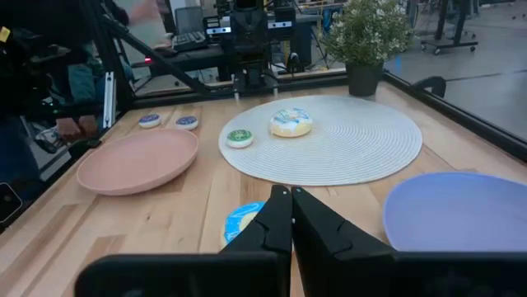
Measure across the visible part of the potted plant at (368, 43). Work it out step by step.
True span ≈ 14.7 cm
Edge pixels: (334, 20), (390, 58)
Apparent span = √((390 - 334)² + (58 - 20)²) = 68 px
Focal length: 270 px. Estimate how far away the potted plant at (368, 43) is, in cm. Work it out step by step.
Depth = focal length × true span / apparent span = 270 × 14.7 / 68 = 58.4 cm
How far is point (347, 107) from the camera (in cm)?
59.9
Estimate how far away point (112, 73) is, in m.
0.679
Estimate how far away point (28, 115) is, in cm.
72.5
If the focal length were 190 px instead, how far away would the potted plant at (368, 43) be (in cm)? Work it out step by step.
Depth = focal length × true span / apparent span = 190 × 14.7 / 68 = 41.1 cm
